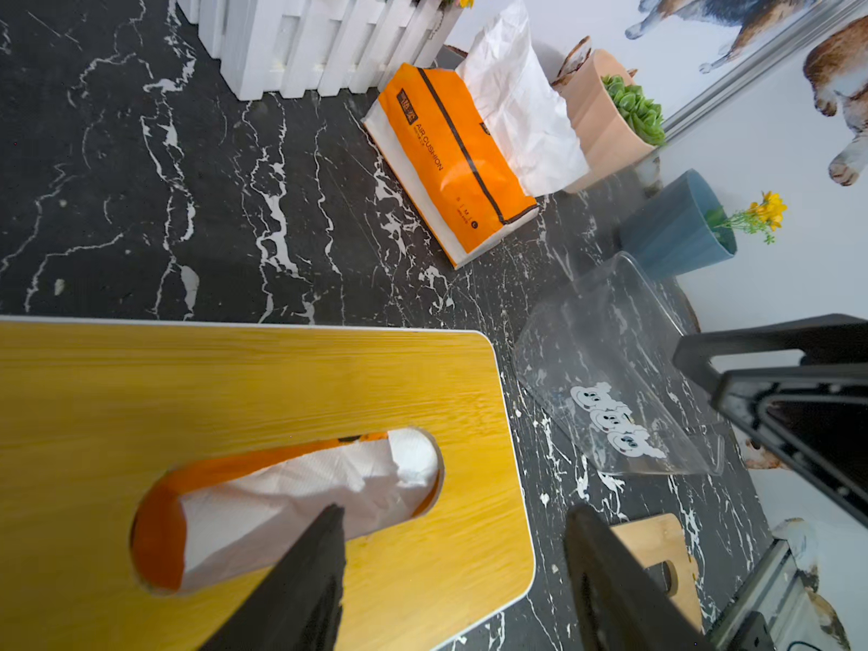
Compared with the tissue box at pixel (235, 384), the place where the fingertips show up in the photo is lower.
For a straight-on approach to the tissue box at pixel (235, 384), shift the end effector 3.3 inches to the left and 0.3 inches up.
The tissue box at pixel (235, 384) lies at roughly 5.3 inches from the camera.
